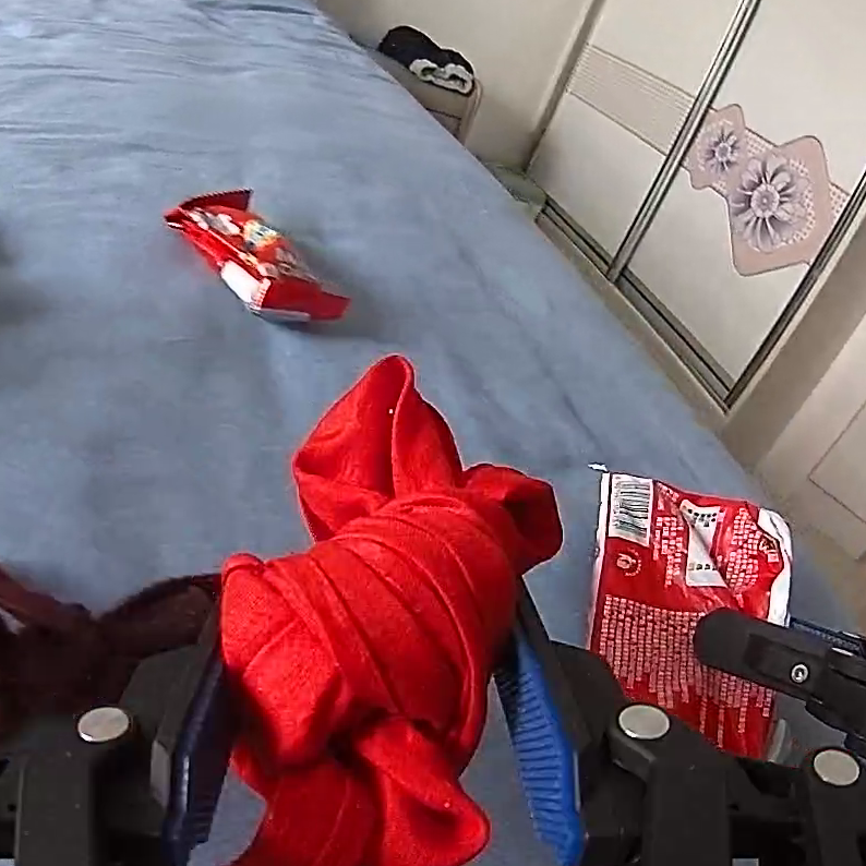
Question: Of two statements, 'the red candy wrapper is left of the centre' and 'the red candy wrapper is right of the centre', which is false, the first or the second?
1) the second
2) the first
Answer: 1

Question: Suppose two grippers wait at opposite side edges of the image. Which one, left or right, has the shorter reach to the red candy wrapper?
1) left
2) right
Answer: 1

